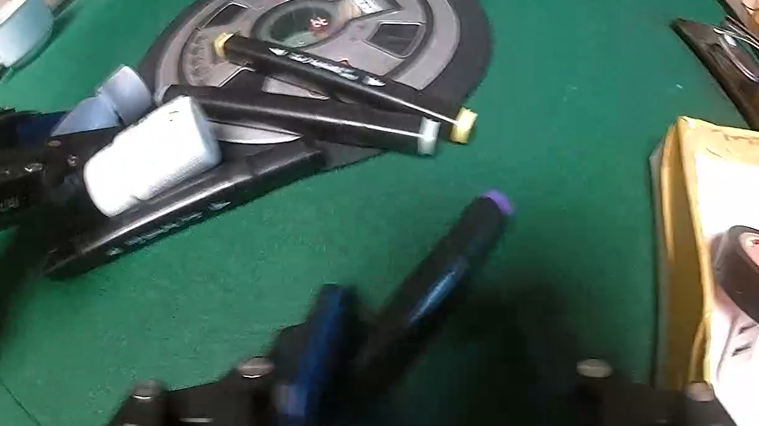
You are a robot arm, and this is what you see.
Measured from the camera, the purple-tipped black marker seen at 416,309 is 12 centimetres away.
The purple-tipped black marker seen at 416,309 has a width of 2 centimetres.
